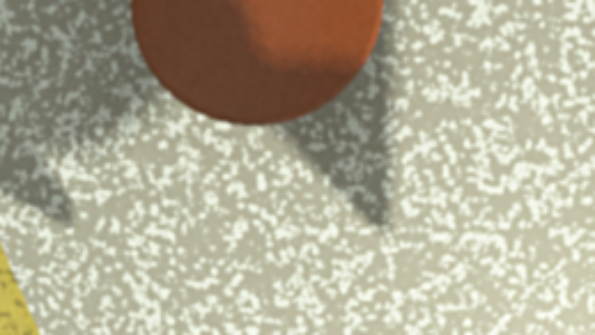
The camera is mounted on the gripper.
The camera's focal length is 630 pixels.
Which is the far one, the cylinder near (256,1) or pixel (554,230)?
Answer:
Pixel (554,230).
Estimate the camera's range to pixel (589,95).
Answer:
0.154 m.
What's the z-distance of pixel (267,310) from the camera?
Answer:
0.175 m.
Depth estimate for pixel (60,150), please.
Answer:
0.170 m.
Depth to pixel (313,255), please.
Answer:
0.170 m.
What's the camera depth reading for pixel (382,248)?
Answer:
0.168 m.
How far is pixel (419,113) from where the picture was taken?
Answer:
0.160 m.
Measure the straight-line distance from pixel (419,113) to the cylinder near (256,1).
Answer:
0.053 m.
